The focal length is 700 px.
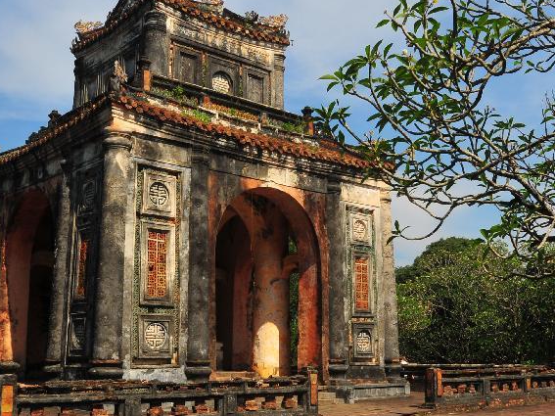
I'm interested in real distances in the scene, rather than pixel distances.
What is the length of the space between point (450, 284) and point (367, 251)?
10611 millimetres

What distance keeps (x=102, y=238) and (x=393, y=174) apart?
10.9 m

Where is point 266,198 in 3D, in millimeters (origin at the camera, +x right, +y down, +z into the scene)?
(-325, -299, 21410)

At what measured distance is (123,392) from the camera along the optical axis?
36.0 ft

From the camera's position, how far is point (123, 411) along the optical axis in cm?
1076

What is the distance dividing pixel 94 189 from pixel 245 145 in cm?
395

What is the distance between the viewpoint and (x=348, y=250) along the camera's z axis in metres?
19.5

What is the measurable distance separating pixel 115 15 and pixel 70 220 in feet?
33.0

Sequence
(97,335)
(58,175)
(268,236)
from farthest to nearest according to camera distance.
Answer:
(268,236), (58,175), (97,335)

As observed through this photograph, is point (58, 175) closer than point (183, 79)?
Yes

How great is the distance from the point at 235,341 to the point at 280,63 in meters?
9.57

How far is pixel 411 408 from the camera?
15.8 meters

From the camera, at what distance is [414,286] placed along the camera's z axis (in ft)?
101

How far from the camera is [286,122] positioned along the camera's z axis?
20049mm

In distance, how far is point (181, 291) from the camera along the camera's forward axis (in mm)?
16061

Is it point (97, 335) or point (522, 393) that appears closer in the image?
point (97, 335)

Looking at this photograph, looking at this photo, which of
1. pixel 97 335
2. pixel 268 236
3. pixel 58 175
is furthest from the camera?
pixel 268 236

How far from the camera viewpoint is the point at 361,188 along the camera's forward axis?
20.2 meters

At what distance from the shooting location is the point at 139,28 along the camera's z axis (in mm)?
21835

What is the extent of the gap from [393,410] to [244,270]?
784 cm

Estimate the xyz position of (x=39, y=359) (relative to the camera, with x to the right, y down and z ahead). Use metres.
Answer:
(-6.79, 4.34, 20.31)

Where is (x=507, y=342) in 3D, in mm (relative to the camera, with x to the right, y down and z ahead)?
(8748, 5101, 26269)
